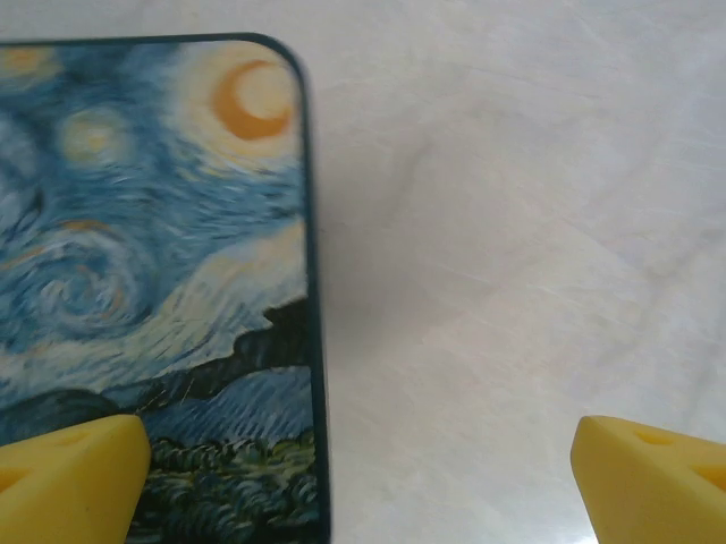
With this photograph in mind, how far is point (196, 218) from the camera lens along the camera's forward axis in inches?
3.61

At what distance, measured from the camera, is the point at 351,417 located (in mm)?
169

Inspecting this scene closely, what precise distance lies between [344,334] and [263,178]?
91 millimetres

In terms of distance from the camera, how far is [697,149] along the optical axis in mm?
187

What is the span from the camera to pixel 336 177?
180 millimetres

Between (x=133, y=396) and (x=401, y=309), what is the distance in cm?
10.6

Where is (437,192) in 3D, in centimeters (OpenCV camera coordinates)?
(3.3, -3.3, 18.0)

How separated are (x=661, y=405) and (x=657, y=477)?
0.130 meters

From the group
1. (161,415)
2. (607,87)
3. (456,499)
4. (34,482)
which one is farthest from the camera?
(607,87)

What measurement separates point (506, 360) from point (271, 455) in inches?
4.42

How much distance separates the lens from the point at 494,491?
16.8cm

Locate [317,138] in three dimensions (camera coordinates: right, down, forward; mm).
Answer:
(-16, -55, 181)

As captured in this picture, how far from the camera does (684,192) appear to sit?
185mm

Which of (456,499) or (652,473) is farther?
(456,499)

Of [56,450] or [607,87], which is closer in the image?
[56,450]

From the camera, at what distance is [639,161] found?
0.185m

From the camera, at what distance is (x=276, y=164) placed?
0.094m
